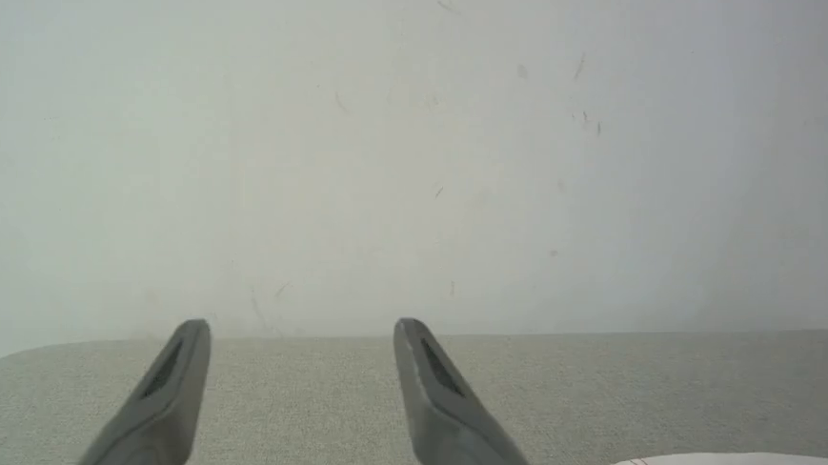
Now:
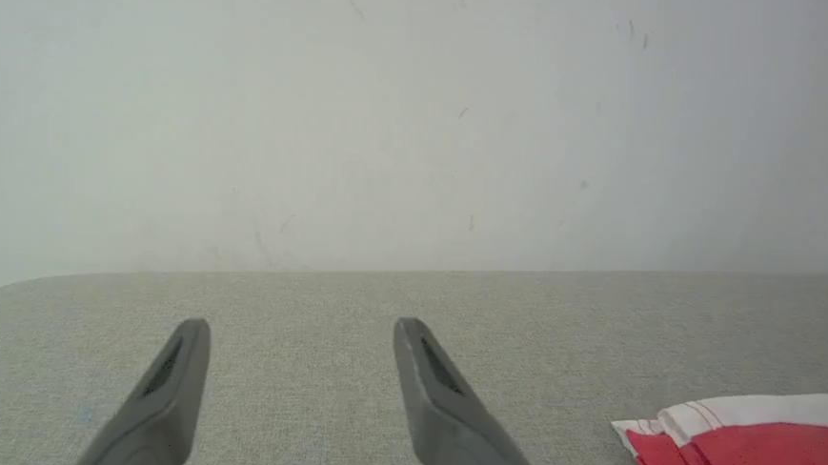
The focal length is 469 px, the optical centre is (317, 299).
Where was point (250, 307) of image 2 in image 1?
[248, 374]
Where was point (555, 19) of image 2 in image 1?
[517, 112]
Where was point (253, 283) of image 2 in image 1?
[251, 350]
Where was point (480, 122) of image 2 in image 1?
[456, 200]
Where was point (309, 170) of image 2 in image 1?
[302, 243]
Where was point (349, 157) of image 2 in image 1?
[338, 232]
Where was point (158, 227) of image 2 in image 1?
[161, 295]
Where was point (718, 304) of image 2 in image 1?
[676, 365]
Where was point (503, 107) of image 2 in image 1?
[476, 187]
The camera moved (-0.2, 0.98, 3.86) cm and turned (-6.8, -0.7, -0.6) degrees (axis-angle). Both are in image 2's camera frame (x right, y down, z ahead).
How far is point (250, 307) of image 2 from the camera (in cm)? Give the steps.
Match in image 1: (248, 374)
Lens distortion: small
With the camera's turn undone = (248, 374) rotated by (6.8, 0.7, 0.6) degrees = (254, 317)
Parallax in y = 317 - 307 = 10 px
Pixels from centre = 317 - 299 = 18 px
Depth = (focal length * move down - pixels from centre * move ahead) / parallax = (469 * 0.98 - 18 * 3.86) / 10 = (459.62 - 69.48) / 10 = 390.14 / 10 = 39.0 cm
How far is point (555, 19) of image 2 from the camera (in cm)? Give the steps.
Match in image 1: (517, 112)
Lens distortion: too large to triangulate
Depth: about 45.7 cm
